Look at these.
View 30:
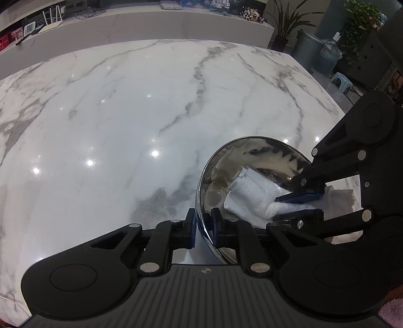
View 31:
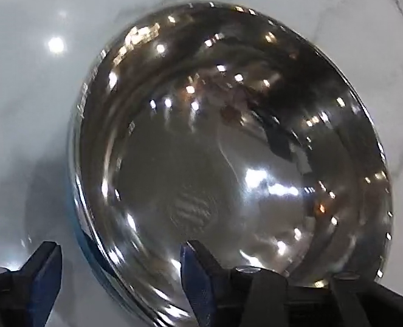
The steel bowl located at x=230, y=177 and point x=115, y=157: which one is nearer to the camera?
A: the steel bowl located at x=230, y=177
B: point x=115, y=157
B: point x=115, y=157

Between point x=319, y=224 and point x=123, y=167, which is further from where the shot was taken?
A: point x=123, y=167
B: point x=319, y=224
B: point x=319, y=224

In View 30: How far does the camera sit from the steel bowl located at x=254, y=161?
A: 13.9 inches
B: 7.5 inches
B: 7.5 inches

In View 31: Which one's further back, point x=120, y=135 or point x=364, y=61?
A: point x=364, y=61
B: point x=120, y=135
A: point x=364, y=61

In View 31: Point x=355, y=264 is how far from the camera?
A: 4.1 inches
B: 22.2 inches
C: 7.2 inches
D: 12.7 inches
C: 7.2 inches

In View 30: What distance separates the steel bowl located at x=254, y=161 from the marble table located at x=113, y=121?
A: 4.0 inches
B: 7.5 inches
B: 7.5 inches

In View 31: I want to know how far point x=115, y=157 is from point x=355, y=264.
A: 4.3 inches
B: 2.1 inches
A: 4.3 inches

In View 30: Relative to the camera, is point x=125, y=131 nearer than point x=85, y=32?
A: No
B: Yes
B: Yes

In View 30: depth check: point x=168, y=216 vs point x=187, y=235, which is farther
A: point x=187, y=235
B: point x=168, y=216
B: point x=168, y=216

